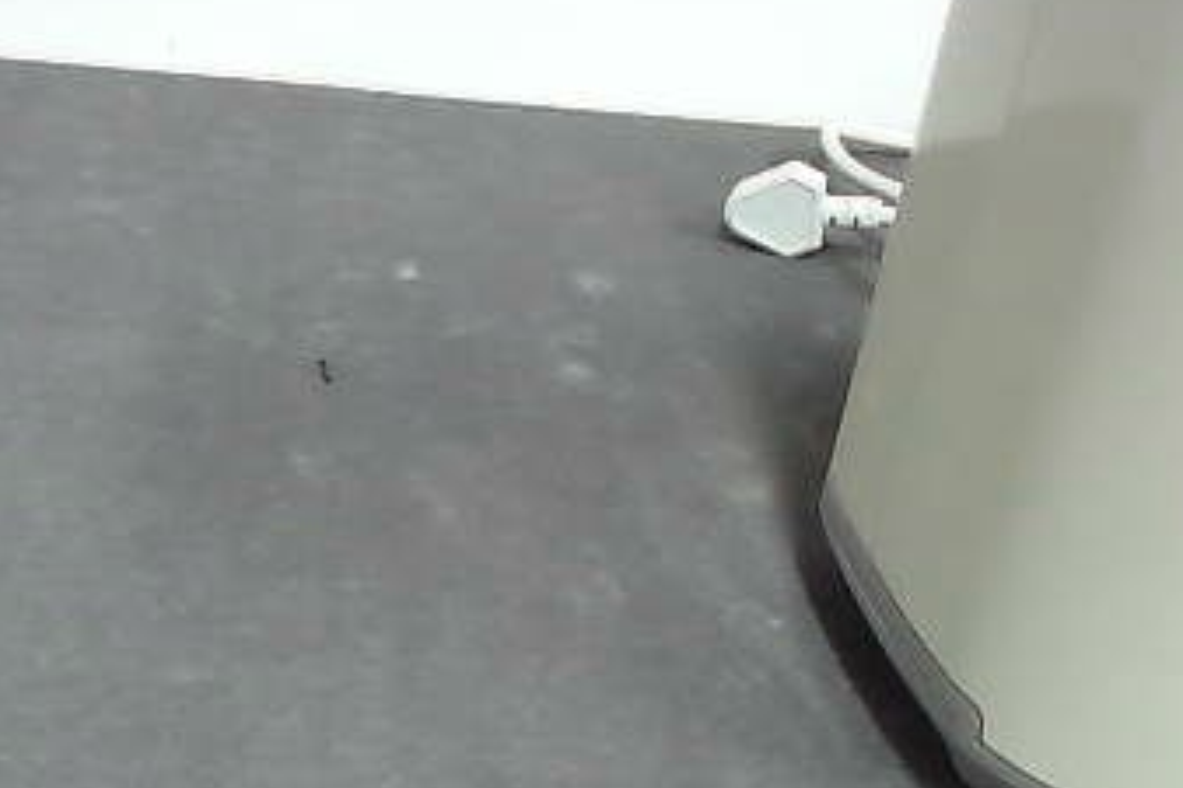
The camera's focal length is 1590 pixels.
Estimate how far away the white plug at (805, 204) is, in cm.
59.4
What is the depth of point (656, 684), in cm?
36.2
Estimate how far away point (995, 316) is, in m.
0.303
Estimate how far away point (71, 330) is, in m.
0.479
